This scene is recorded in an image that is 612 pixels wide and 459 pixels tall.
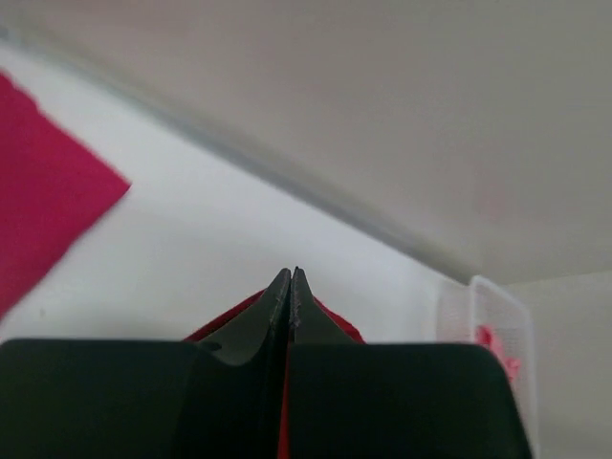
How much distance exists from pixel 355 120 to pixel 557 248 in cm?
53.6

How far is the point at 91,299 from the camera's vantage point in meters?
0.430

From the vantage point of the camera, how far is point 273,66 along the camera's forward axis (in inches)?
17.14

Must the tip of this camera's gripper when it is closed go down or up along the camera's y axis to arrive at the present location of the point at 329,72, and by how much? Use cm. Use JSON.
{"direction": "up", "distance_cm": 20.0}

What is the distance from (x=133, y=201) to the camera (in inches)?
19.14

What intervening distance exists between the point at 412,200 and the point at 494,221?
0.163 metres

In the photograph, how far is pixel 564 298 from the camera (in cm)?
88.0

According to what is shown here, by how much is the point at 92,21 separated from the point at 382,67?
0.331 metres

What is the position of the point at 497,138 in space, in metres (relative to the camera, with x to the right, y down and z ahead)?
(0.247, -0.122, 0.480)

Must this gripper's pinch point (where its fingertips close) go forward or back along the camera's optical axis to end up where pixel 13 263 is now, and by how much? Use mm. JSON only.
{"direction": "forward", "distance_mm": 215}

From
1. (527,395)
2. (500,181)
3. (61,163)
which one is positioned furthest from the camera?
(527,395)

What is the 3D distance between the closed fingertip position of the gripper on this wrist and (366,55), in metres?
0.330

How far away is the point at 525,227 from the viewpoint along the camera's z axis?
0.688m

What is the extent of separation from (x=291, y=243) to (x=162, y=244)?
0.213 m

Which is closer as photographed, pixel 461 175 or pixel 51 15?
pixel 51 15

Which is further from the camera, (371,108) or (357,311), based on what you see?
(357,311)

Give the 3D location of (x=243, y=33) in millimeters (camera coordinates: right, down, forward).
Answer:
(-67, -214, 400)

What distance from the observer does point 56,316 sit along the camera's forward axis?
406mm

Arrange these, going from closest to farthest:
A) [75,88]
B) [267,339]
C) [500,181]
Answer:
[267,339] → [75,88] → [500,181]

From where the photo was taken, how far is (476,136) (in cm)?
48.3

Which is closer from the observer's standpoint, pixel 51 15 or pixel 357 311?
pixel 51 15

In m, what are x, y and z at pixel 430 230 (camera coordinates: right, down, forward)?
(0.258, -0.004, 0.776)

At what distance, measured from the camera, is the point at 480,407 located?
0.031 meters

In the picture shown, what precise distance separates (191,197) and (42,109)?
20.3cm

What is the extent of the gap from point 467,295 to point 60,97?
791 millimetres

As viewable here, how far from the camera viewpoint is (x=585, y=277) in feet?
2.818

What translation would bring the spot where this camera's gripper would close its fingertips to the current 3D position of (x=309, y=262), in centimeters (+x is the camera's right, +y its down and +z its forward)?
(1.2, 3.4, 49.5)
